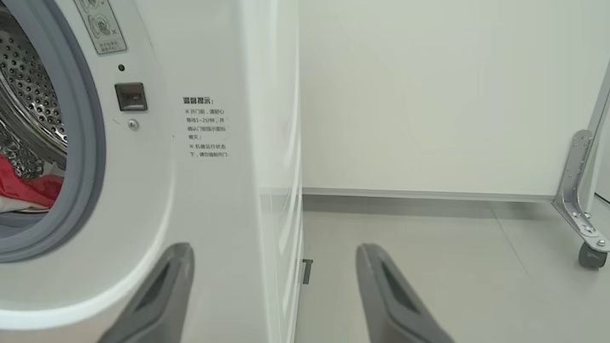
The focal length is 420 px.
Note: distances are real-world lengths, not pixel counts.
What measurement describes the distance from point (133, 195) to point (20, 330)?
0.221 meters

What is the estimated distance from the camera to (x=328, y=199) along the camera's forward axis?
115.8 centimetres

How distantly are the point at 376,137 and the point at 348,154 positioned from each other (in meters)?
0.071

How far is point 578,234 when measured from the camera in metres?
0.890

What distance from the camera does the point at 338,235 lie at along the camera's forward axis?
98.4cm

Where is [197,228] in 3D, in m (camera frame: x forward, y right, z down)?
(0.334, -0.090, 0.046)

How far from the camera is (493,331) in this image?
701 mm

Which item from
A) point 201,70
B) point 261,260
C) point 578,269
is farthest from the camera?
point 578,269

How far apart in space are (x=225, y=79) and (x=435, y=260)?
73.0cm

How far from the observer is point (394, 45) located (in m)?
0.884

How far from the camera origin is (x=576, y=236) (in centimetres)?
97.4

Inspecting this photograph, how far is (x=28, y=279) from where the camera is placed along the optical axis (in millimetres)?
387

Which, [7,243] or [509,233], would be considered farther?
[509,233]

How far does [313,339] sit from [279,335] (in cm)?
25.7

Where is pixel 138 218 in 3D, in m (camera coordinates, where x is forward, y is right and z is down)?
(0.351, -0.147, 0.040)

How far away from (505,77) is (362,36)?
0.290 metres

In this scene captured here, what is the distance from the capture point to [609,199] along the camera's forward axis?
3.725 feet

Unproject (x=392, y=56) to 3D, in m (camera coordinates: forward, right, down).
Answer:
(0.893, 0.165, -0.221)

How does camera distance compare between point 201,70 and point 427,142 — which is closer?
point 201,70

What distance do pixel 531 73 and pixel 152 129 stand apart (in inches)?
31.68

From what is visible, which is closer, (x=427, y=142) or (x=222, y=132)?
(x=222, y=132)

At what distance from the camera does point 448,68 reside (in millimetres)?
894

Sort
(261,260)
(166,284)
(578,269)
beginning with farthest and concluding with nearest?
(578,269)
(261,260)
(166,284)
